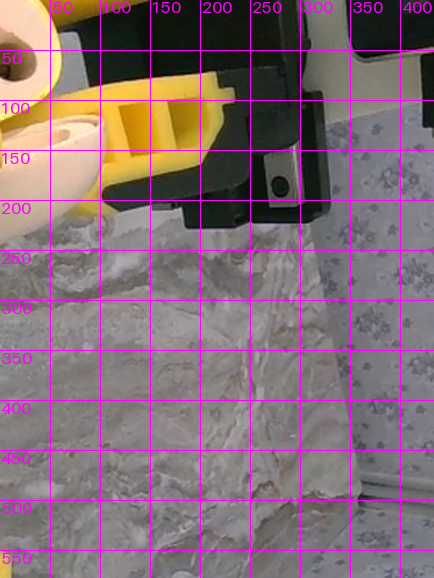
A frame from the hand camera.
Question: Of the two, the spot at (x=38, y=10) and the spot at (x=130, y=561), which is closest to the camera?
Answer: It's the spot at (x=38, y=10).

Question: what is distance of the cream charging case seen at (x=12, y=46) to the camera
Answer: I'd say 108 mm.

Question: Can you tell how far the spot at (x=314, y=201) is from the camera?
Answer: It's roughly 176 mm from the lens.

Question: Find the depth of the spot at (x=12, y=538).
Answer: The spot at (x=12, y=538) sits about 434 mm away.

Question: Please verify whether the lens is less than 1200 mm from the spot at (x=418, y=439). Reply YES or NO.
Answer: YES

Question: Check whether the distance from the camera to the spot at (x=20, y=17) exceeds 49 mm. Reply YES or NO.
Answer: YES

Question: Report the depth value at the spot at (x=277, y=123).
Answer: The spot at (x=277, y=123) sits about 156 mm away.

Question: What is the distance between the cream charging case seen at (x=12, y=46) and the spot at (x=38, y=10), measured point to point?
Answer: Just about 7 mm.

